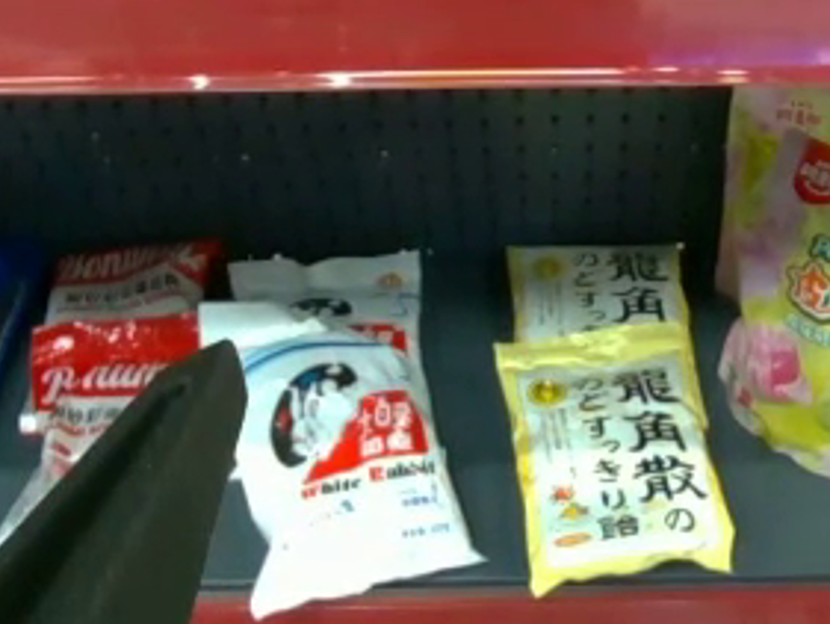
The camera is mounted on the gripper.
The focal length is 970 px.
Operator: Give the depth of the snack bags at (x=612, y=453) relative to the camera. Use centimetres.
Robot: roughly 61.7 centimetres
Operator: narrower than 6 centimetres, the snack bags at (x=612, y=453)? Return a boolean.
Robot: false
